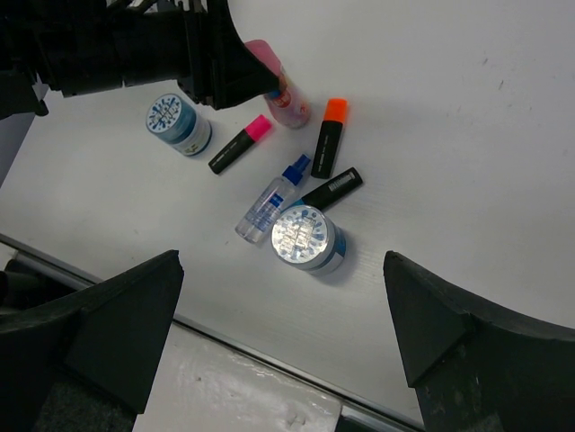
How far off is the blue cap near column 294, row 171 from the hand's fingertips (m)?
0.29
Which way to the orange cap near column 336, row 110 from the tool tip, left or right?
right
Do you know how far the fingertips are from the pink bottle near column 288, row 105 (m)?
0.32
How far must I push the gripper forward so the fingertips line up with the orange cap near column 336, row 110 (m)?
0.30
